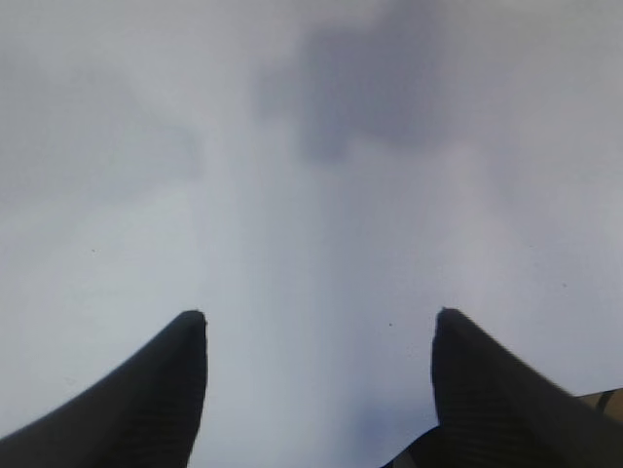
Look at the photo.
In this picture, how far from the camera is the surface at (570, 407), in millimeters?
The camera is 77mm from the surface at (570, 407).
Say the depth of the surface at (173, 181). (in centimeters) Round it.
Roughly 25cm from the viewpoint.
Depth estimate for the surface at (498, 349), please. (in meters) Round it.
Somewhere near 0.10m.
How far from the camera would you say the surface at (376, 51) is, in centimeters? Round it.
25cm, roughly.
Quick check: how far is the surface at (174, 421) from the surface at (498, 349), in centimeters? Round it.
Roughly 7cm in a straight line.
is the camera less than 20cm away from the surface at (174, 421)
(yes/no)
Yes.
